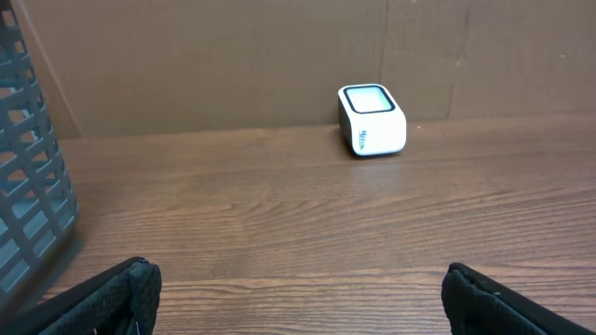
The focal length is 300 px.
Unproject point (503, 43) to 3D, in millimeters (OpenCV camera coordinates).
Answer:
(375, -231, 550)

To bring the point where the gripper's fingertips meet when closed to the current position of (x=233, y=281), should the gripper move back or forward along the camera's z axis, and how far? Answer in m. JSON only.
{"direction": "forward", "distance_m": 0.201}

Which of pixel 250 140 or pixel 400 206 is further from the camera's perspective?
pixel 250 140

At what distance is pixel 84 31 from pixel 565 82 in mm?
919

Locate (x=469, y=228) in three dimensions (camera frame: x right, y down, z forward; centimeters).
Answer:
(19.5, 6.8, 34.3)

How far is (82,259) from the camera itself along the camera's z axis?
0.331 meters

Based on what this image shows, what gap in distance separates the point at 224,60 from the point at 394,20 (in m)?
0.317

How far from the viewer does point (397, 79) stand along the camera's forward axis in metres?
0.585

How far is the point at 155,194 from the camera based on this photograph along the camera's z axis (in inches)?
16.98

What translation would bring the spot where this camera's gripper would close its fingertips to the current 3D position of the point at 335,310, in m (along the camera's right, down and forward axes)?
(0.033, 0.091, 0.169)

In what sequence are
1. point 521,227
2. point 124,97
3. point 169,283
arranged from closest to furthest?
point 169,283
point 521,227
point 124,97

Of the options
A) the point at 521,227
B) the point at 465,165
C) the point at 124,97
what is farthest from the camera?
the point at 124,97

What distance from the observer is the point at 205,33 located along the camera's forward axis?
21.56 inches

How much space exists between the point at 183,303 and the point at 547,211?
1.374ft

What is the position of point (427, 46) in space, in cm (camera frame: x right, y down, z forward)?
(23.7, -22.6, 55.3)

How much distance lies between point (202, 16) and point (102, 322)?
1.854 ft

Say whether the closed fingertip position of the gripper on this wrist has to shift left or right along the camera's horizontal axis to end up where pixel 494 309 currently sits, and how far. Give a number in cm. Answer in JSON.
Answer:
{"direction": "right", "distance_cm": 4.8}

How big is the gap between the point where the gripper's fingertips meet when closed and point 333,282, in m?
0.211

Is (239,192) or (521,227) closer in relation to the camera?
(521,227)

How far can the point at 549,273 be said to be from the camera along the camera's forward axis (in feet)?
0.938

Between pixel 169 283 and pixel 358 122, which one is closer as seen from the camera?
pixel 169 283

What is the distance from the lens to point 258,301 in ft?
0.902

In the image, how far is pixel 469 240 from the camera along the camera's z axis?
32.6cm

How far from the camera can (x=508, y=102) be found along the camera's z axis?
607 mm

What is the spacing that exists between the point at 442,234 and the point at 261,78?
42.4 cm

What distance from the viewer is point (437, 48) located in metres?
0.555

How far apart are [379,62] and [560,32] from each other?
0.324 m
